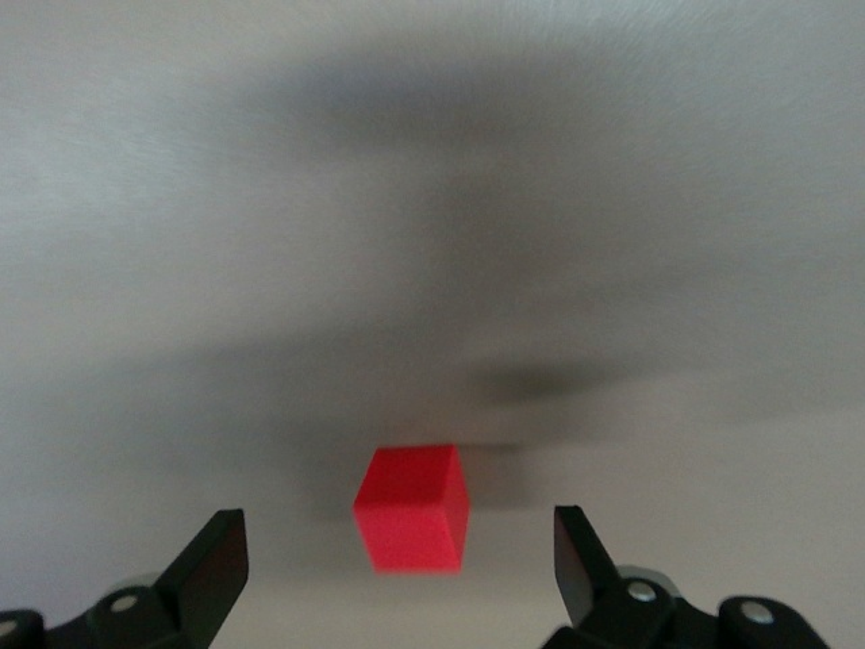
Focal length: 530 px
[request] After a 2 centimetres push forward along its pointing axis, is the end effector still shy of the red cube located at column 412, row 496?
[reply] Yes
